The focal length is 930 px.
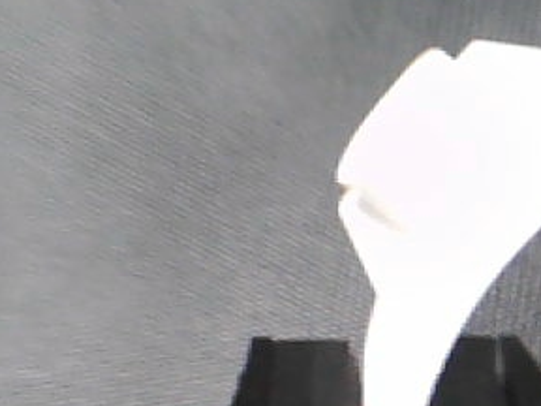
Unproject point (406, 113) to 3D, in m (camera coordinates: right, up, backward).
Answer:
(0.016, 0.011, -0.108)

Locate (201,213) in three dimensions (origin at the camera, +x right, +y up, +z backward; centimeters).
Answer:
(-1.7, -0.2, -23.6)

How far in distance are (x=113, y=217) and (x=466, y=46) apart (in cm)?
9.8

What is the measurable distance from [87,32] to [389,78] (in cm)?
7.6

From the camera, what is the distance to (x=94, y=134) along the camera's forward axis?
0.240 m

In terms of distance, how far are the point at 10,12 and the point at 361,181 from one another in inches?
6.06

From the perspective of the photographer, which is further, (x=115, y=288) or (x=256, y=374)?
(x=115, y=288)

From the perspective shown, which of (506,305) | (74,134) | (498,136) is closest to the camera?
(498,136)

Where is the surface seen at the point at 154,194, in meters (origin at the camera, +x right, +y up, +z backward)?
(-0.029, 0.002, -0.239)

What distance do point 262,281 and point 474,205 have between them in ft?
0.476

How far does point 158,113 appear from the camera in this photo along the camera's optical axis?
0.235 meters

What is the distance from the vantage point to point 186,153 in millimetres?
235

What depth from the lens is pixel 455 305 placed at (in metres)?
0.093

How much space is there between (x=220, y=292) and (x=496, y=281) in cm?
6.9

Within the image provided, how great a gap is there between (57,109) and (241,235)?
0.185ft

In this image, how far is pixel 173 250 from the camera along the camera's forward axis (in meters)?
0.240

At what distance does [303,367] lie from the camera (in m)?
0.109

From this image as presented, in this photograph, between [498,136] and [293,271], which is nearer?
[498,136]

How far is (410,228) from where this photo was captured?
99mm

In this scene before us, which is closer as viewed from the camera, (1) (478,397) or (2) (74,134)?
(1) (478,397)

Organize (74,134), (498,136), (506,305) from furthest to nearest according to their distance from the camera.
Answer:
(74,134), (506,305), (498,136)

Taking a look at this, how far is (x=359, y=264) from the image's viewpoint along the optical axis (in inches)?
9.02

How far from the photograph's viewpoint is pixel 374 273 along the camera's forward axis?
103 mm
